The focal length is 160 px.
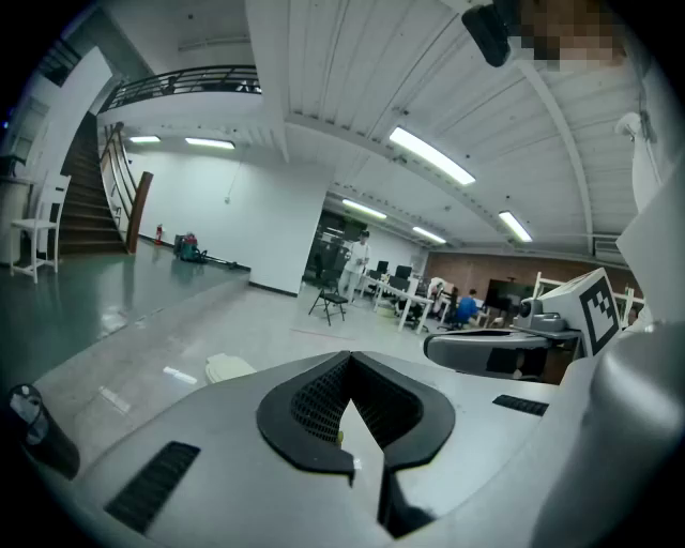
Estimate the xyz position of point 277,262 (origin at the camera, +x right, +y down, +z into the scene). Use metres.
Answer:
(-1.341, -0.203, 3.069)

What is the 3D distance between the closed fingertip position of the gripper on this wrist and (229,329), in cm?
187.2

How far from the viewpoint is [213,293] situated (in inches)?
64.78

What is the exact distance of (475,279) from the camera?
13.596 feet

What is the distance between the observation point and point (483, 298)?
12.494 feet

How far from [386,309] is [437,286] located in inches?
49.33

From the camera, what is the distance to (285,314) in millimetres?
2301

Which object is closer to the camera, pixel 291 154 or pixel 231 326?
pixel 231 326

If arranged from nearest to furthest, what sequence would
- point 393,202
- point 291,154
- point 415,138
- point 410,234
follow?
1. point 415,138
2. point 291,154
3. point 393,202
4. point 410,234

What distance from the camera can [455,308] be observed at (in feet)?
11.125

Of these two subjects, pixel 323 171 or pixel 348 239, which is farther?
pixel 348 239

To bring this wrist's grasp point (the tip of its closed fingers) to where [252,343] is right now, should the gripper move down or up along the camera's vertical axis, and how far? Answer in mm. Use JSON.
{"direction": "down", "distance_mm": 627}

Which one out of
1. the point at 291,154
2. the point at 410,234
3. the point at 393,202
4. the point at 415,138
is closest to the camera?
the point at 415,138

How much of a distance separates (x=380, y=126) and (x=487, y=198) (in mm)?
2111

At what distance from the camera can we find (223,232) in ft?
8.920

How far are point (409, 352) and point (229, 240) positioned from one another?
3.729 meters

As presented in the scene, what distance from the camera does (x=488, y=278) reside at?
375.8cm

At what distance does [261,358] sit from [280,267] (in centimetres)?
213.2

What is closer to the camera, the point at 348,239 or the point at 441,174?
the point at 441,174

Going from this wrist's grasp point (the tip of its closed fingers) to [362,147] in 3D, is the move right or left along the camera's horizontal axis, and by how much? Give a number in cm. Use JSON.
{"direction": "right", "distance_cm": 22.1}

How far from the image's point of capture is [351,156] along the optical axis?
8.224 ft

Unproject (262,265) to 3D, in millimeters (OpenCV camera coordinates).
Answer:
(-1636, -139, 3004)

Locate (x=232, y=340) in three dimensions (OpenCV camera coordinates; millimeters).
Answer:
(-1060, 641, 1283)

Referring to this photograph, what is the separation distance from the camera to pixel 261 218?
9.438 feet

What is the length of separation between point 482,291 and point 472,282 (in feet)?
1.452

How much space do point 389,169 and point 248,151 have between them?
9.349ft

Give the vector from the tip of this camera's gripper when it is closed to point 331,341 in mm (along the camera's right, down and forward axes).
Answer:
(-182, 796, 1787)
